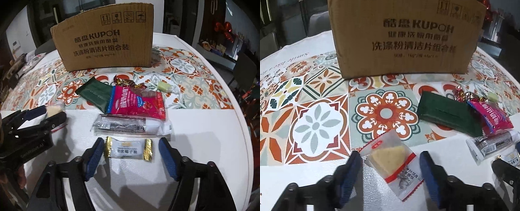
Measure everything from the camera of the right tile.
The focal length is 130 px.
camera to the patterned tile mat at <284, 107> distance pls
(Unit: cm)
Approximately 16.7cm.
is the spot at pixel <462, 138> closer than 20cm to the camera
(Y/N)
Y
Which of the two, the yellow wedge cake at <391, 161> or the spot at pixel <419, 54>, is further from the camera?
The spot at pixel <419, 54> is further away.
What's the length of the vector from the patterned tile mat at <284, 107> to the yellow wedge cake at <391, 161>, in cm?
Looks like 19.2cm.
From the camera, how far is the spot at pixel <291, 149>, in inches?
Estimated at 4.7in.
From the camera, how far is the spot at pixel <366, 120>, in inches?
I'd say 6.0in.
